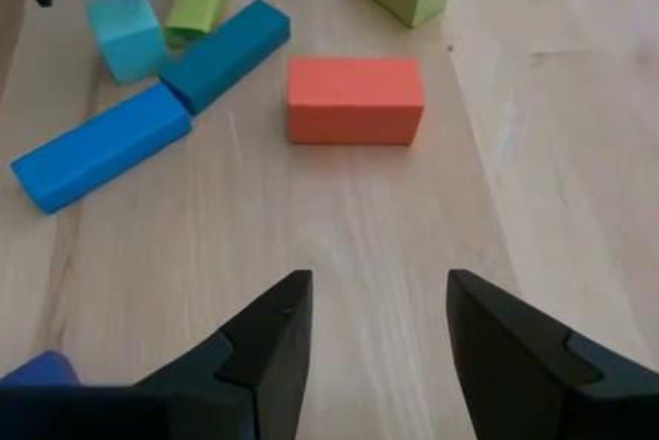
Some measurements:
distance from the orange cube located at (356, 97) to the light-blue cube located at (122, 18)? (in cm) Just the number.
11.9
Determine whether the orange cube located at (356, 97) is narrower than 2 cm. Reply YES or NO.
NO
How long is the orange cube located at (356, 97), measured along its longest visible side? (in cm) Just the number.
5.9
